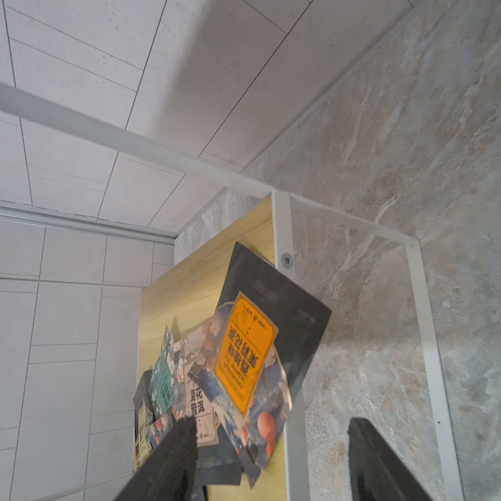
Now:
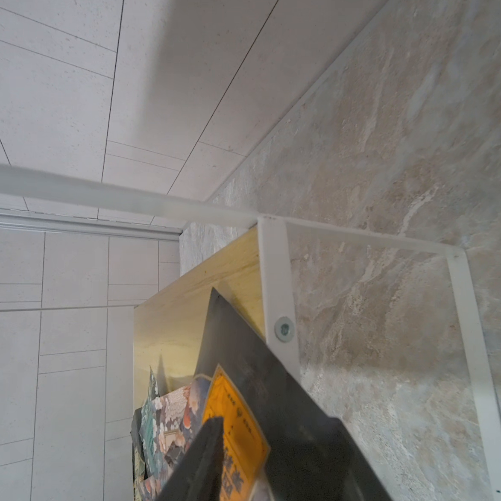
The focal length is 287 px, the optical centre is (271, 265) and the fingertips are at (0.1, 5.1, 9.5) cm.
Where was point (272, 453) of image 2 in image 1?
[279, 331]
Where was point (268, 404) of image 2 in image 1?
[277, 305]
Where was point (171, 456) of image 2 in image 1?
[193, 373]
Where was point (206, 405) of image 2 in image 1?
[228, 322]
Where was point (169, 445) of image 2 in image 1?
[188, 371]
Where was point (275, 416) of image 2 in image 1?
[282, 310]
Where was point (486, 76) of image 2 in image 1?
[434, 114]
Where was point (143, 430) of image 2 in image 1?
[154, 384]
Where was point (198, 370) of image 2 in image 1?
[221, 301]
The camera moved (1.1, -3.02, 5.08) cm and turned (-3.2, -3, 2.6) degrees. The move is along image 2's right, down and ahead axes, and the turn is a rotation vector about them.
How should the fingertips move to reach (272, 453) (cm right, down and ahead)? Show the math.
In image 1: (279, 331)
Lens distortion: small
Without the rotation = (279, 331) rotated by (3.2, 3, -2.6) degrees = (297, 314)
Disparity in y = 314 - 453 = -139 px
Pixels from centre = 314 - 265 = 49 px
Depth = (focal length * move down - pixels from centre * move ahead) / disparity = (287 * (-3.02) - 49 * 5.08) / (-139) = (-866.74 - 248.92) / (-139) = -1115.66 / (-139) = 8.0 cm
Right of the camera ≈ 0.0 cm
Down from the camera ≈ 4.9 cm
Offset = (right, down, depth) - fingertips = (0.0, 4.9, 8.0) - (0.1, 5.1, 9.5) = (-0.1, -0.2, -1.5) cm
Would the fingertips close on that exact spot? yes
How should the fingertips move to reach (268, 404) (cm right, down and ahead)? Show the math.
In image 1: (277, 305)
Lens distortion: small
Without the rotation = (277, 305) rotated by (3.2, 3, -2.6) degrees = (293, 288)
Disparity in y = 288 - 404 = -116 px
Pixels from centre = 288 - 265 = 23 px
Depth = (focal length * move down - pixels from centre * move ahead) / disparity = (287 * (-3.02) - 23 * 5.08) / (-116) = (-866.74 - 116.84) / (-116) = -983.58 / (-116) = 8.5 cm
Right of the camera ≈ -0.1 cm
Down from the camera ≈ 3.8 cm
Offset = (right, down, depth) - fingertips = (-0.1, 3.8, 8.5) - (0.1, 5.1, 9.5) = (-0.2, -1.3, -1.0) cm
Would the fingertips close on that exact spot? maybe
